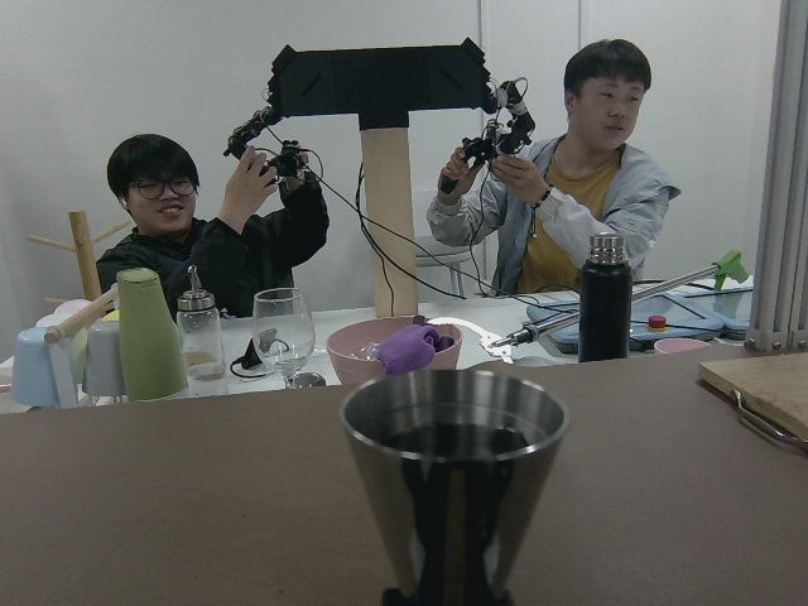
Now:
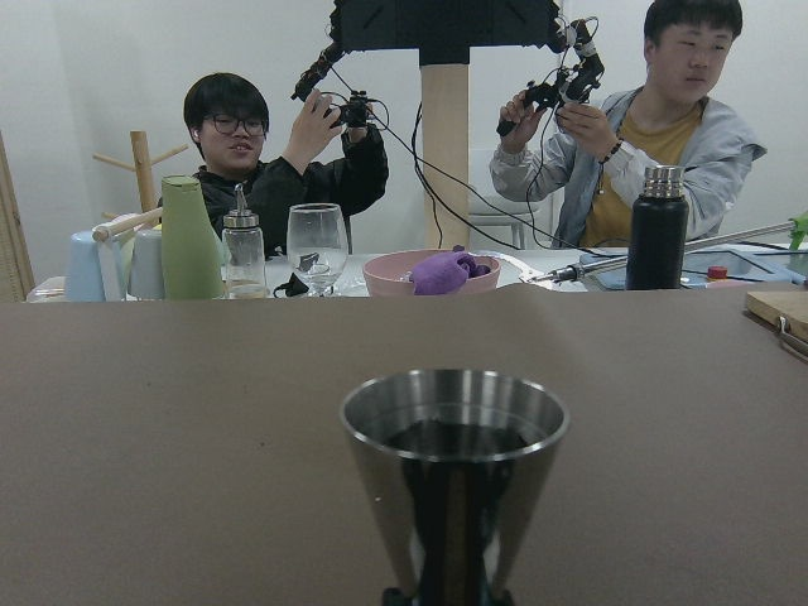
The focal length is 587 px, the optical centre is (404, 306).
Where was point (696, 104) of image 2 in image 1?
[615, 150]
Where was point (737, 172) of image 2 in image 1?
[657, 212]
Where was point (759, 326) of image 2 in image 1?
[714, 397]
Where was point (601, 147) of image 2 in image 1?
[532, 195]
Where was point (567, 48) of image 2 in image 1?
[499, 109]
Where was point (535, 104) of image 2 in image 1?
[472, 158]
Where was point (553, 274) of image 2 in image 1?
[511, 338]
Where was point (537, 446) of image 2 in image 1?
on the gripper
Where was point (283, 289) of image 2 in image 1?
[239, 363]
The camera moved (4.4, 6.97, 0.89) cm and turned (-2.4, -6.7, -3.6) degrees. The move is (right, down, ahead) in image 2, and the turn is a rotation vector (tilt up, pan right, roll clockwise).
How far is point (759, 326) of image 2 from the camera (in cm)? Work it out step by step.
Match in image 1: (714, 397)
Lens distortion: small
Without the rotation = (714, 397) rotated by (2.4, 6.7, 3.6) degrees = (799, 400)
Parallax in y = 400 − 326 = 74 px
Pixels from centre = 400 − 306 = 94 px
Depth = (focal length × move down − pixels from centre × move ahead) ÷ parallax = (587 × 6.97 − 94 × 0.89) ÷ 74 = (4091.39 − 83.66) ÷ 74 = 4007.73 ÷ 74 = 54.2 cm
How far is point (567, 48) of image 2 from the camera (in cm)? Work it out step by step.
Match in image 1: (499, 109)
Lens distortion: small
Without the rotation = (499, 109) rotated by (2.4, 6.7, 3.6) degrees = (587, 84)
Parallax in y = 84 − 48 = 36 px
Pixels from centre = 84 − 306 = -222 px
Depth = (focal length × move down − pixels from centre × move ahead) ÷ parallax = (587 × 6.97 − (-222) × 0.89) ÷ 36 = (4091.39 − (-197.58)) ÷ 36 = 4288.97 ÷ 36 = 119.1 cm
